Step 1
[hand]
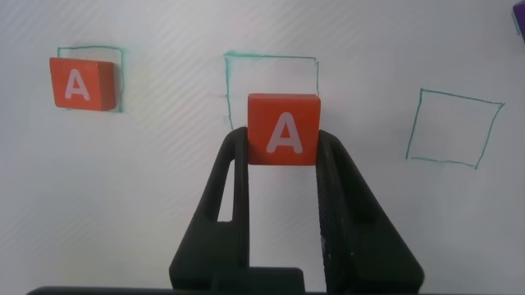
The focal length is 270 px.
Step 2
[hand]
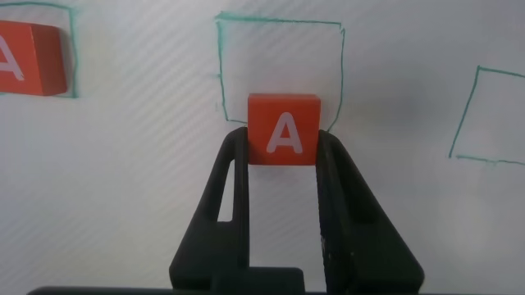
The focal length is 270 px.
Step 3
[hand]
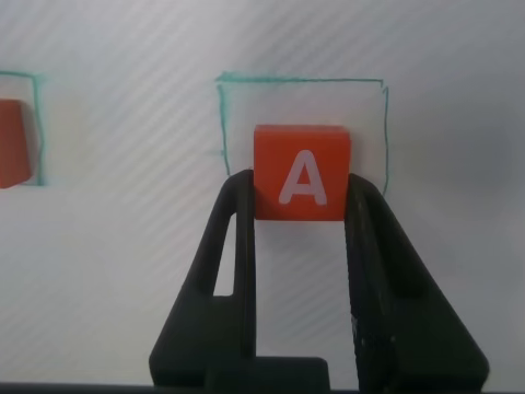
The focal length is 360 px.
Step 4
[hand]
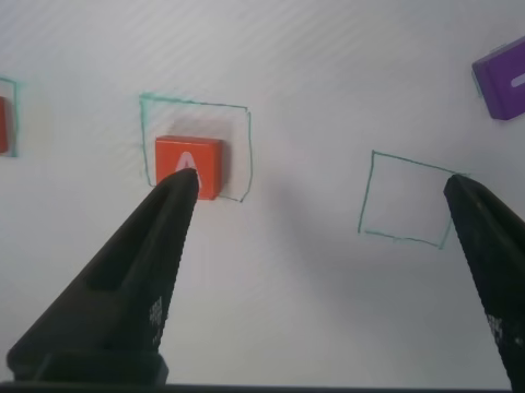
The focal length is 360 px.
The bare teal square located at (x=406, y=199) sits nineteen centimetres from the camera.
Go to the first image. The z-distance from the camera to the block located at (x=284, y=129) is eleven centimetres.
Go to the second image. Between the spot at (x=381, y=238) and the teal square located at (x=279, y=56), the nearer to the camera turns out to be the spot at (x=381, y=238).
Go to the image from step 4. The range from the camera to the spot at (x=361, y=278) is twenty centimetres.
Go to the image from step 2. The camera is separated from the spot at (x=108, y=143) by fourteen centimetres.
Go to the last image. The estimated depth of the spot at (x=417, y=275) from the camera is twenty centimetres.
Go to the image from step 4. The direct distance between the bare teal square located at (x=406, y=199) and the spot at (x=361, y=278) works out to five centimetres.
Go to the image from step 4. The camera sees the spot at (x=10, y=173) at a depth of twenty-one centimetres.
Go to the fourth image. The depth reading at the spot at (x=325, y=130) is eighteen centimetres.
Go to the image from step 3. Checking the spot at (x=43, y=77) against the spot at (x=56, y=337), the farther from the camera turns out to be the spot at (x=56, y=337).
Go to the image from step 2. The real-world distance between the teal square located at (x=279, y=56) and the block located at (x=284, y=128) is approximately four centimetres.
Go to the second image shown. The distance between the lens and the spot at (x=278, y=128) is eleven centimetres.
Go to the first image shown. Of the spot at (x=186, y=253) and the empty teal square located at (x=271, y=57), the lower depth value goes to the spot at (x=186, y=253).
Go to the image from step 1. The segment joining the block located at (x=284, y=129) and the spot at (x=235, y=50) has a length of eight centimetres.
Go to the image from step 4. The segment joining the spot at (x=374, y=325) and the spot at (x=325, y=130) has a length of twelve centimetres.
